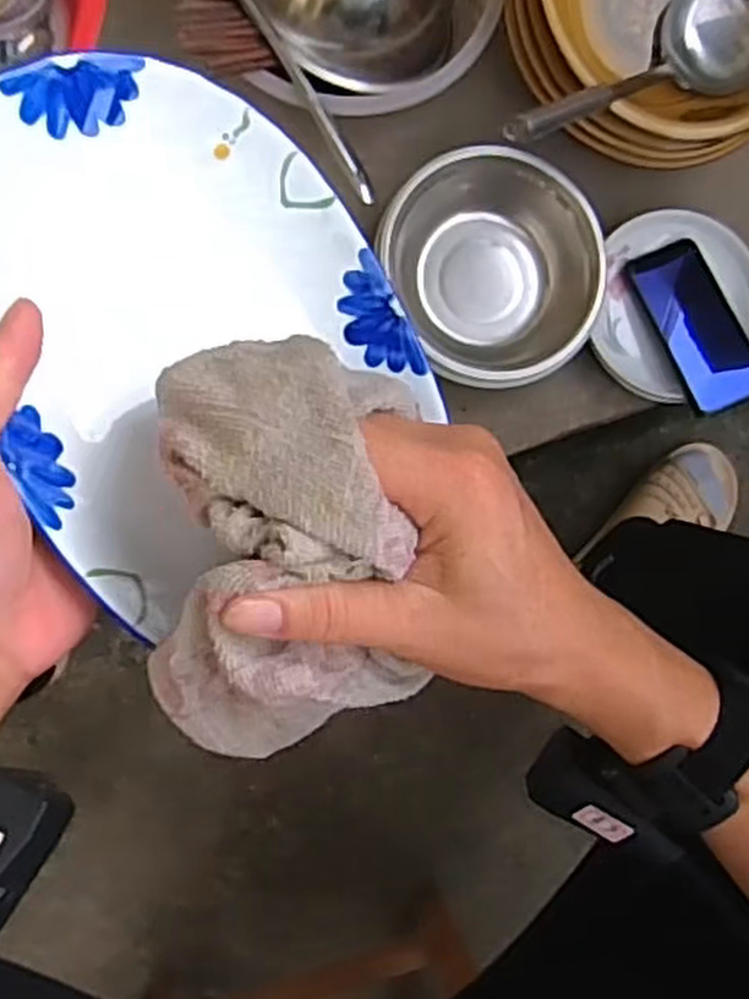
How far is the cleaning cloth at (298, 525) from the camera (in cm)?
31.3
